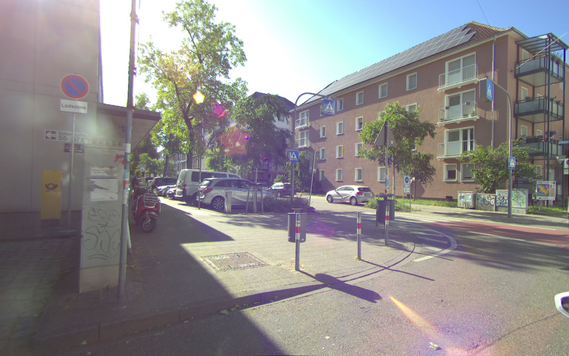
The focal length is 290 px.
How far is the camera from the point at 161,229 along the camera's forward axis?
295 inches

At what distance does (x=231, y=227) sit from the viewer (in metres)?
8.11

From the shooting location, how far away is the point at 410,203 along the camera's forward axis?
21.3 m

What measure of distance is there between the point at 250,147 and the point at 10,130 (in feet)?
26.7

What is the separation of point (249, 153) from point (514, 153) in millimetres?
17111

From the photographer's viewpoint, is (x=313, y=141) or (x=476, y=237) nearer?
(x=476, y=237)

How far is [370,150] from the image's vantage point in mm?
19618

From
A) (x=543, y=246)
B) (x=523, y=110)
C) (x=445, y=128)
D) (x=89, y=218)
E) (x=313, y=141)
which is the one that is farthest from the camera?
(x=313, y=141)

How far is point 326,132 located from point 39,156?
3183 centimetres

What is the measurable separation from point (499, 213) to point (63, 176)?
20.0 m

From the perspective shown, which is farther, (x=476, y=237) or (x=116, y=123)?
(x=116, y=123)

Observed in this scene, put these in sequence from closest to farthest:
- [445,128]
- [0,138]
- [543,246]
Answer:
[543,246], [0,138], [445,128]

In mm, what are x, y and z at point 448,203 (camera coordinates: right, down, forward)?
(11590, 1637, 20932)

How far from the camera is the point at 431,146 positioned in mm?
25609

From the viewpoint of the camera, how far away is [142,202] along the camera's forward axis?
24.1 ft

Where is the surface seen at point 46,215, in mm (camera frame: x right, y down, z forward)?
(-5991, 843, 7274)

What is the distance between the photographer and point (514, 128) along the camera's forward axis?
71.9 ft

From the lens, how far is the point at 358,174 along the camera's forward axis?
34.0 metres

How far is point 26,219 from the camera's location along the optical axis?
312 inches

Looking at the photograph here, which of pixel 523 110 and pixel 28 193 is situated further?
pixel 523 110

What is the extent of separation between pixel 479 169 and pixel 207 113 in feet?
66.0

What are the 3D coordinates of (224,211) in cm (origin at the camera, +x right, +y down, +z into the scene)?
(-272, 131, 1279)

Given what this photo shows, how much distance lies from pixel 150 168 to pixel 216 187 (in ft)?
113
